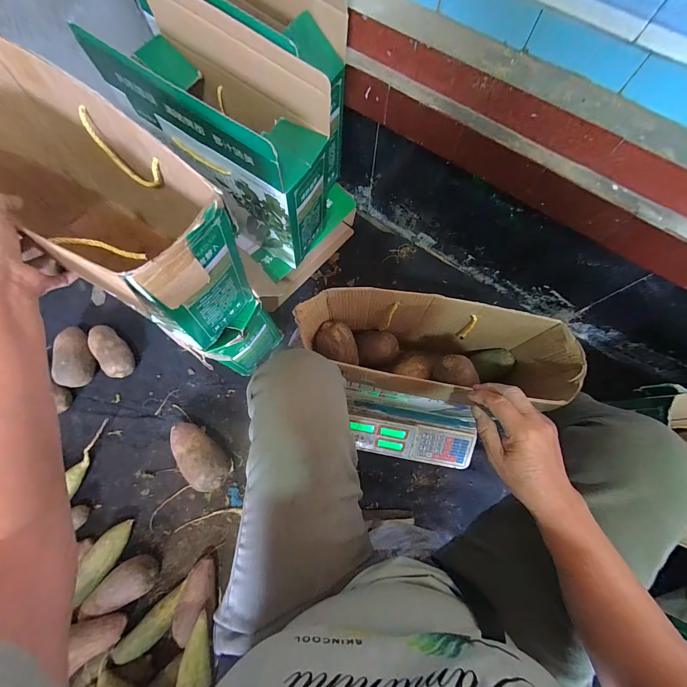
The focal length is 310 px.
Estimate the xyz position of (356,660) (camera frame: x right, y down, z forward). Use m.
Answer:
(0.010, 0.230, 0.225)

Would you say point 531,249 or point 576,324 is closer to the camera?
point 531,249

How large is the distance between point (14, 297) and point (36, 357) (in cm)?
5.8

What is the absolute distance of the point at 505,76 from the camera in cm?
45.3

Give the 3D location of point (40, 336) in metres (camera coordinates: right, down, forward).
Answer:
(-0.275, -0.007, 0.282)

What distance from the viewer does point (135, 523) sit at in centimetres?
69.1

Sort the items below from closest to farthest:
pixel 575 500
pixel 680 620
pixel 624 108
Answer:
pixel 575 500
pixel 624 108
pixel 680 620

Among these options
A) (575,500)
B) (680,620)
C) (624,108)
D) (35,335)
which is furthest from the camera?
(680,620)

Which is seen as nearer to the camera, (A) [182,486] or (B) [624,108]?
(B) [624,108]

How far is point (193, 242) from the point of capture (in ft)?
1.108

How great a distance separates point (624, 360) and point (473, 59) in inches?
29.02

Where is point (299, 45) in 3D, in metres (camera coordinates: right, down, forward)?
(-0.072, -0.490, 0.510)

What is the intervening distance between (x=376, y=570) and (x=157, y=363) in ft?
2.277

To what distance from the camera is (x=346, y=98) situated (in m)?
0.593

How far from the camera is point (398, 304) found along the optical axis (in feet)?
1.636

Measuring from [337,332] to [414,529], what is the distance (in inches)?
14.42

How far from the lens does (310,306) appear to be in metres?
0.482

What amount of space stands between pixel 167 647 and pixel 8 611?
0.634 m

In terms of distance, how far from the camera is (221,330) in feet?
1.836

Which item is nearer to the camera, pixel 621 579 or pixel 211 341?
pixel 621 579

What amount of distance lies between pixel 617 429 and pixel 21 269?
63.6cm

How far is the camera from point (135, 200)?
24.51 inches

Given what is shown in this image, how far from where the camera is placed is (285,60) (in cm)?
44.8
